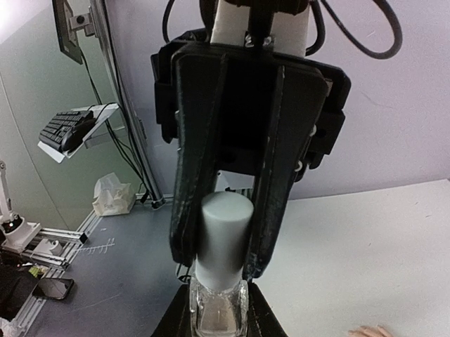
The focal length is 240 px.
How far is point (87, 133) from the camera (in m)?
0.50
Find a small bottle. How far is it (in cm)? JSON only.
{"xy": [219, 291], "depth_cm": 7.2}
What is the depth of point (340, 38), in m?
0.49
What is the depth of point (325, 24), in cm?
48.1
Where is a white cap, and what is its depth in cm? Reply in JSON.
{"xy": [218, 274], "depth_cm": 7.1}
